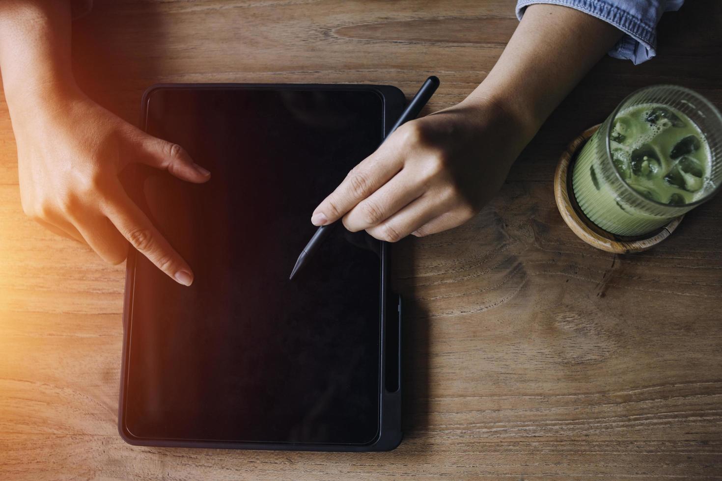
| the tablet seen at column 242, row 280 ↔ the bamboo coaster seen at column 587, row 224 distance (millimeters) | 239 |
| the stylus pen camera range (millimeters) | 355 |
| depth of the tablet (millimeters) | 367 |
| the spot at column 202, row 184 depth value (millimeters) | 379 |
| the tablet case distance from viewpoint (millimeters) | 363 |
| depth of the bamboo coaster (millimeters) | 363 |
